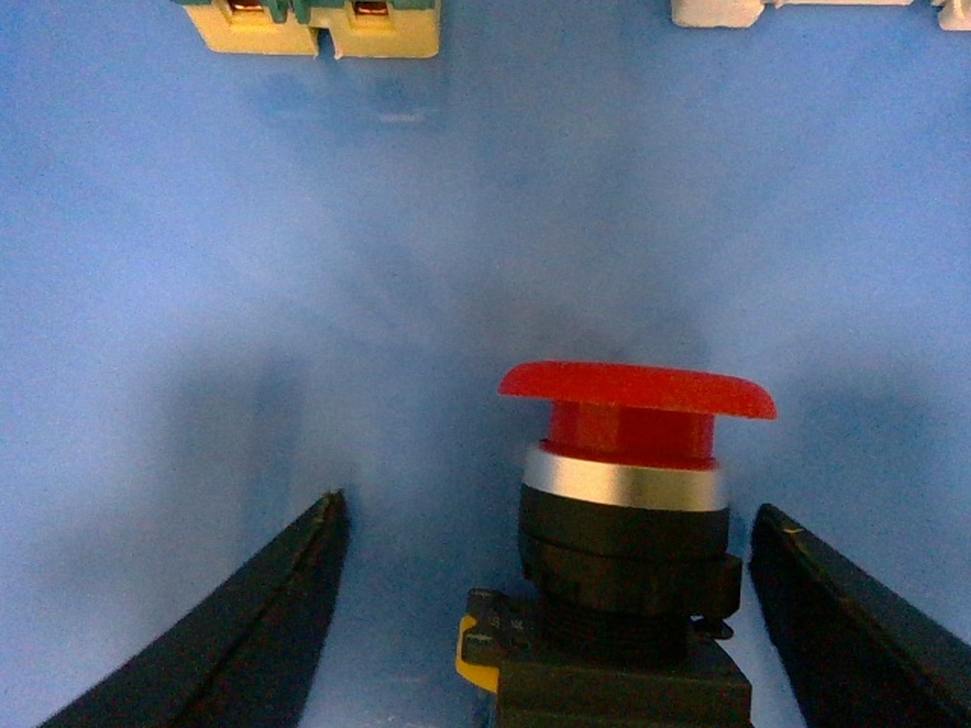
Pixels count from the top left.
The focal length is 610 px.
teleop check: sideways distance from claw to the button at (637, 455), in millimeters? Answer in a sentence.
The left-right offset of the button at (637, 455) with respect to the end effector is 12 mm right.

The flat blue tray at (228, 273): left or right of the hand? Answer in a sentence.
For alignment with the flat blue tray at (228, 273), the direction of travel is left.

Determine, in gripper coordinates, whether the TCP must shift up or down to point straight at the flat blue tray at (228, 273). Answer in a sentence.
In the tool frame, the vertical direction toward the flat blue tray at (228, 273) is up.

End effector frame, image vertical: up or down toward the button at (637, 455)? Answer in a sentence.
In the wrist camera image, pointing straight at the button at (637, 455) requires the gripper to move up.

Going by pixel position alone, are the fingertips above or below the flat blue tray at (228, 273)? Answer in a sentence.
In the picture, the fingertips are below the flat blue tray at (228, 273).

